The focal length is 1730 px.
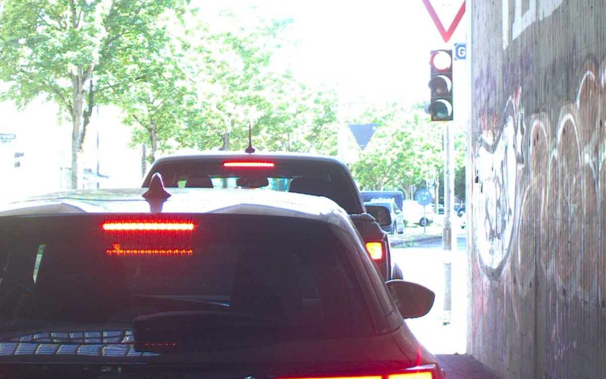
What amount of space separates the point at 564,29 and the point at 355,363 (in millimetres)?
7205

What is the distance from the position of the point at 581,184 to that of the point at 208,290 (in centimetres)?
627

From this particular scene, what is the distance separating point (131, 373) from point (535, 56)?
8.54 m

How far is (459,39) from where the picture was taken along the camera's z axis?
1966cm

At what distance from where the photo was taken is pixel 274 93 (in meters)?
78.9

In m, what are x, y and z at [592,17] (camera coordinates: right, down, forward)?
(1.71, -1.01, 10.24)

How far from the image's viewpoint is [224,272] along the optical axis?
189 inches

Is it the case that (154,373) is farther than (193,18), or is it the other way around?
(193,18)

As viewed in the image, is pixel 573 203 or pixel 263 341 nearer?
pixel 263 341

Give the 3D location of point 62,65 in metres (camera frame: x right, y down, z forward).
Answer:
(-7.49, -3.82, 53.94)

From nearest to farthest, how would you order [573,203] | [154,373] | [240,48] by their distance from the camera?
[154,373], [573,203], [240,48]

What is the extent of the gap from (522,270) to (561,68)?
2233mm

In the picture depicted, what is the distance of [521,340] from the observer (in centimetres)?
1323

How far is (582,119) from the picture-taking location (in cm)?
1065

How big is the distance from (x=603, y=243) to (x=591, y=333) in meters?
0.65

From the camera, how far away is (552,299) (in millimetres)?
11827

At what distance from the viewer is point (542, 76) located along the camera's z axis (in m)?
12.2

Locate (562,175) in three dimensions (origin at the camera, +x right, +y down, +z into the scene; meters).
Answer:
(1.71, -0.09, 11.41)

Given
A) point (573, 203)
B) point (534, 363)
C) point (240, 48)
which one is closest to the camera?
point (573, 203)

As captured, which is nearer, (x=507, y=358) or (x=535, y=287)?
(x=535, y=287)

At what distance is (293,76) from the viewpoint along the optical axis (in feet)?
256

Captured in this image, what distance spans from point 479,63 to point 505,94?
152 cm

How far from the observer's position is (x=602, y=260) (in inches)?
396
